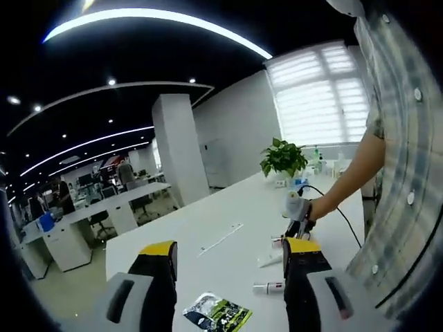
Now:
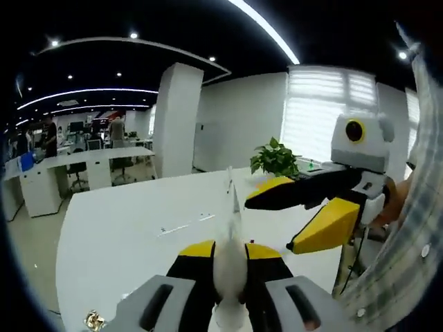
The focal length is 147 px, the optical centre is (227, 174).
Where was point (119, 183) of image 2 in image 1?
[144, 221]
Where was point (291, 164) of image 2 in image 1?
[298, 157]
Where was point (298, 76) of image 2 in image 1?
[276, 69]
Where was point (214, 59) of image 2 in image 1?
[194, 79]
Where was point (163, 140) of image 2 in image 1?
[174, 170]
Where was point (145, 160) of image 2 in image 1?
[162, 193]
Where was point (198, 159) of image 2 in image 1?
[212, 178]
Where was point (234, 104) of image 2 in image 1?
[228, 116]
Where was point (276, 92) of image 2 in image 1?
[262, 91]
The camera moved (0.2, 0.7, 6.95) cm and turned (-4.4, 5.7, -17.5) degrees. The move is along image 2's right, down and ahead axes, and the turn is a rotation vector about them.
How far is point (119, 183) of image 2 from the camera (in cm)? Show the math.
Same point in image 1: (144, 221)
Lens distortion: too large to triangulate
Estimated depth ≈ 220.3 cm
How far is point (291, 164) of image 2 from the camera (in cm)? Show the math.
Same point in image 1: (298, 157)
Lens distortion: too large to triangulate
Estimated depth ≈ 98.8 cm
